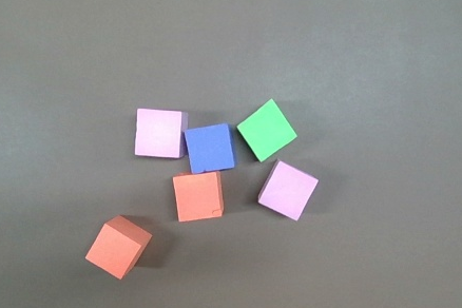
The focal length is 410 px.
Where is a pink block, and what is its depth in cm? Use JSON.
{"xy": [288, 187], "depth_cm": 54.9}
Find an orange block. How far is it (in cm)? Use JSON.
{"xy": [119, 243], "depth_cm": 56.4}
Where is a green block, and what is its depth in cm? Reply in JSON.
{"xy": [265, 129], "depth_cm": 53.6}
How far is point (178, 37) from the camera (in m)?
0.577
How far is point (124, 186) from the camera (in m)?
0.614
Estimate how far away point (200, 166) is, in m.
0.550
